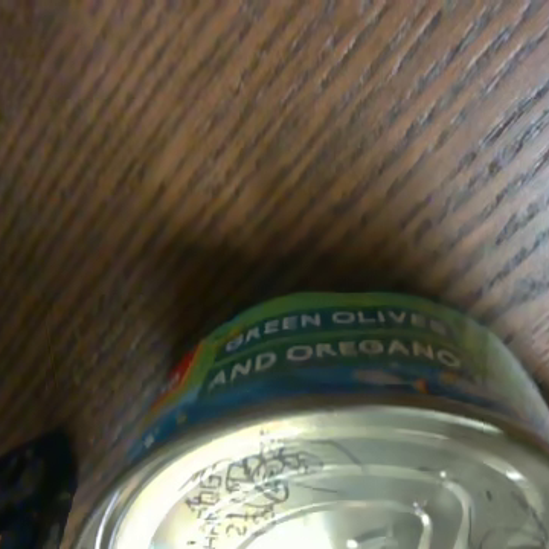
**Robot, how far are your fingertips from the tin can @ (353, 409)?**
~4.3 cm

